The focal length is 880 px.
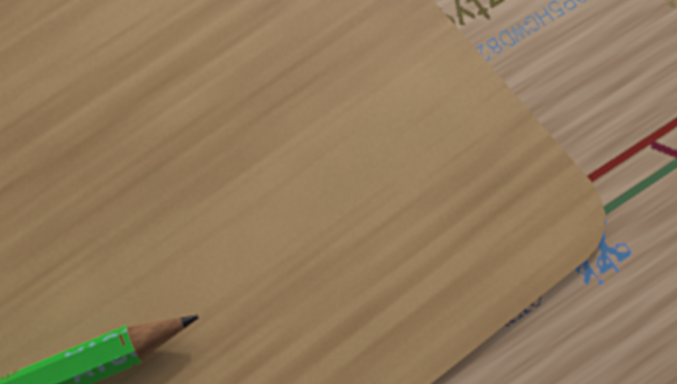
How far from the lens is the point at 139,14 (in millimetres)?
208

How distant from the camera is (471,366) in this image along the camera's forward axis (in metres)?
0.188

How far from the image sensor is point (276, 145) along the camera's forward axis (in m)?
0.200

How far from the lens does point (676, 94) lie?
8.28 inches

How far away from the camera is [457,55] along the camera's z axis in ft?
0.685
